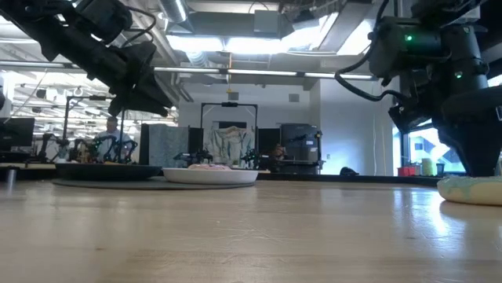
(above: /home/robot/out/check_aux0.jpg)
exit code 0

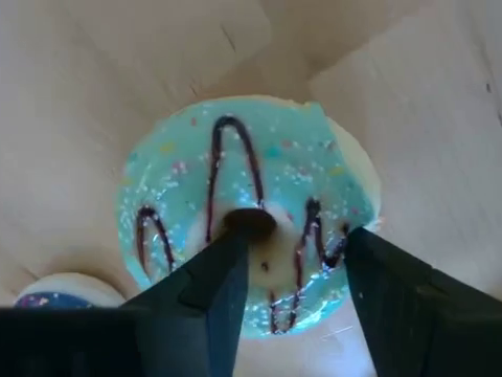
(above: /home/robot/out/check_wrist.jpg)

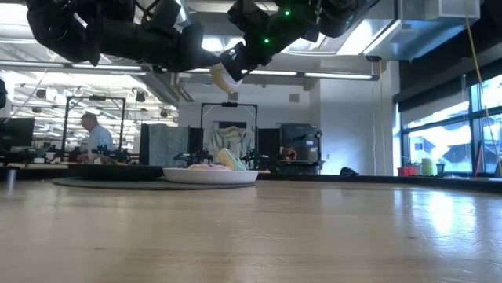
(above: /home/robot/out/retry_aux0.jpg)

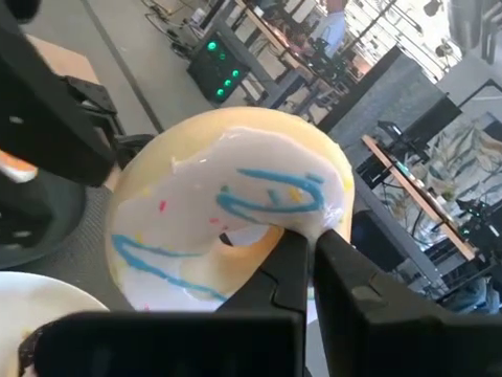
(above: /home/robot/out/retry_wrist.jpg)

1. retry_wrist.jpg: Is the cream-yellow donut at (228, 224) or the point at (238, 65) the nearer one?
the cream-yellow donut at (228, 224)
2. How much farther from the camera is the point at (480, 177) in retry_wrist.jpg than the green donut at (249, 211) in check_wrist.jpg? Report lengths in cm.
326.3 cm
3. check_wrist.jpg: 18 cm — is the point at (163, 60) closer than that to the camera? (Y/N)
Y
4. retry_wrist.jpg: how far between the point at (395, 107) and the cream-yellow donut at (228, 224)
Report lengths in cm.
approximately 390.6 cm
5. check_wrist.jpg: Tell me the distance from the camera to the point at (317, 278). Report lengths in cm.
approximately 10.0 cm
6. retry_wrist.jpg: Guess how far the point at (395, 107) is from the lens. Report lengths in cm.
approximately 356.6 cm
